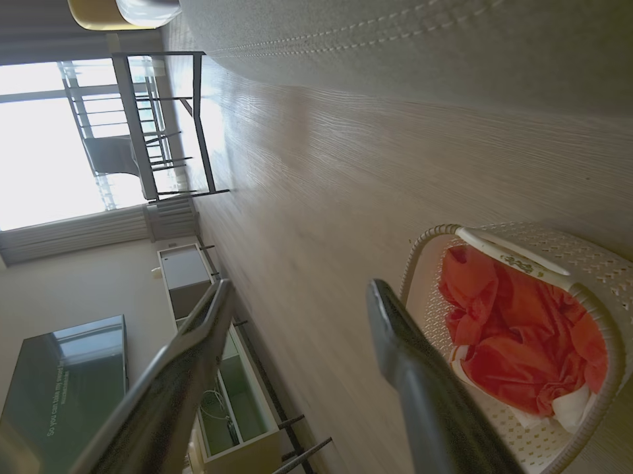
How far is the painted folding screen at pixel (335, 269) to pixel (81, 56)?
I don't see the painted folding screen anywhere in the frame.

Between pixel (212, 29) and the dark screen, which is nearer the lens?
pixel (212, 29)

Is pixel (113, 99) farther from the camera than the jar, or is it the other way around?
This image doesn't seem to have a jar in it.

